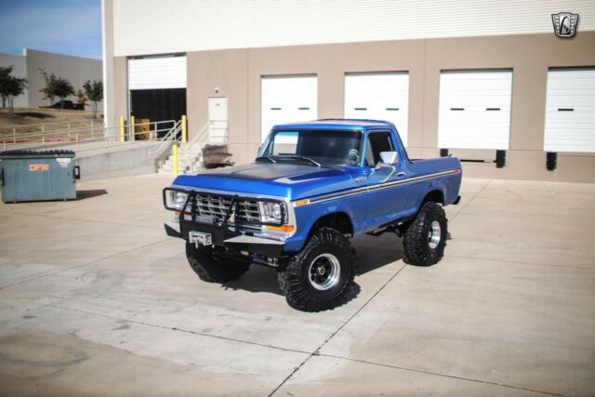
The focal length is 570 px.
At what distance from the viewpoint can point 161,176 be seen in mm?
22156

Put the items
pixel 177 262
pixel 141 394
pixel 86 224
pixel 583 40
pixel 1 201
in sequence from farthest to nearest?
pixel 583 40
pixel 1 201
pixel 86 224
pixel 177 262
pixel 141 394

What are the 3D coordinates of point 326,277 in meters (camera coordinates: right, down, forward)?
(0.33, 0.90, 6.50)

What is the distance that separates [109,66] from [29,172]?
51.1ft

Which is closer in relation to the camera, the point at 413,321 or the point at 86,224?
the point at 413,321

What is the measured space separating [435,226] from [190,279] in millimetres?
3659

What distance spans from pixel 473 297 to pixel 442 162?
8.72ft

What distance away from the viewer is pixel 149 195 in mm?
16094

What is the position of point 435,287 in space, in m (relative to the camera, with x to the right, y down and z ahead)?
(1.74, 1.12, 7.21)

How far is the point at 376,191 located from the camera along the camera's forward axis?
711 cm

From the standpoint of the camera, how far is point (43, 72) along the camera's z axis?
6512 cm

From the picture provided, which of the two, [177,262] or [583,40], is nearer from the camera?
[177,262]

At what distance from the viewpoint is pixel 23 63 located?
64375 mm

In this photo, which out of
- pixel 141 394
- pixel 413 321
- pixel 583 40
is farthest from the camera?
pixel 583 40

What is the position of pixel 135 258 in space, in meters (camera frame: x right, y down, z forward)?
(-2.47, 0.92, 8.70)

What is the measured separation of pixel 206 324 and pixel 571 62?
1878cm

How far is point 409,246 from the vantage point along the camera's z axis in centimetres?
809

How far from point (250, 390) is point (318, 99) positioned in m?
20.4

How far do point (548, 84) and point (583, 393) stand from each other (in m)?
18.5

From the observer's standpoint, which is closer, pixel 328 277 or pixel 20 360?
pixel 20 360

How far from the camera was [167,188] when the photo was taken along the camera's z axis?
694 centimetres

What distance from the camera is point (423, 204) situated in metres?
8.50

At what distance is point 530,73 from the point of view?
67.9ft
